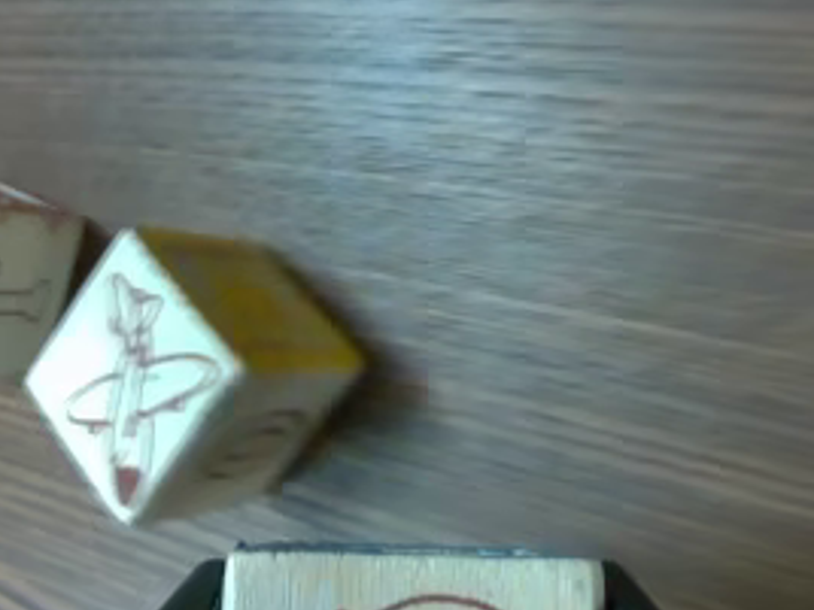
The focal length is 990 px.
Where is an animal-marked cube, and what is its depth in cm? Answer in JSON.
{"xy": [195, 368], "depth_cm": 12.8}
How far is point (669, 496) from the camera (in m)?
0.126
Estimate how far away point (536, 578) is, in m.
0.076
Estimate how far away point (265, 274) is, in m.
0.151
